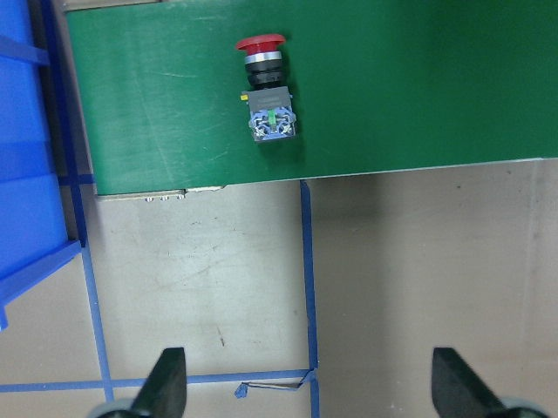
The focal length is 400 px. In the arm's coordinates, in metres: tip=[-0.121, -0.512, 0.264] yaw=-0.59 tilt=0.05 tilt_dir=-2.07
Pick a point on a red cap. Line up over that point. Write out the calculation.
Red cap: pixel (258, 43)
Where the gripper would land: (293, 224)
Error right in the picture ~ -0.027 m
Error up in the picture ~ 0.162 m
Picture right, in the arm's axes = (cos(yaw), sin(yaw)) = (cos(-0.59), sin(-0.59)) = (0.831, -0.556)
Picture up, in the arm's axes = (-sin(yaw), cos(yaw)) = (0.556, 0.831)
Move = error right * picture right + error up * picture up = -0.027 * (0.831, -0.556) + 0.162 * (0.556, 0.831) = (0.068, 0.150) m
Goal = tip + move = (-0.121, -0.512) + (0.068, 0.150) = (-0.053, -0.362) m
Distance to move = sqrt(0.068**2 + 0.150**2) = 0.165 m
Already lined up (within 0.02 m)? 0.165 >= 0.02, so no
